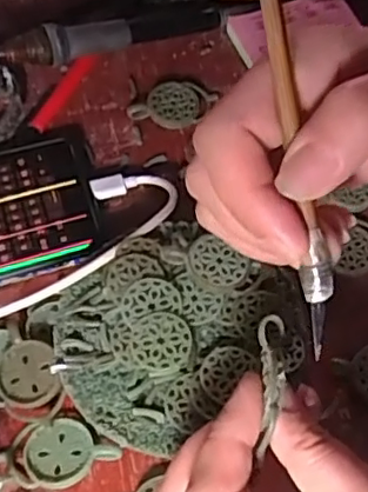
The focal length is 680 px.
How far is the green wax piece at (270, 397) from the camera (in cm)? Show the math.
Endpoints: (267, 315), (263, 459)
Actual size ≈ 5.0 cm
Apparent size = √((267 - 263)² + (459 - 315)²) = 144 px
Depth = focal length · actual size / apparent size = 680 · 5.0 / 144 = 23.6 cm
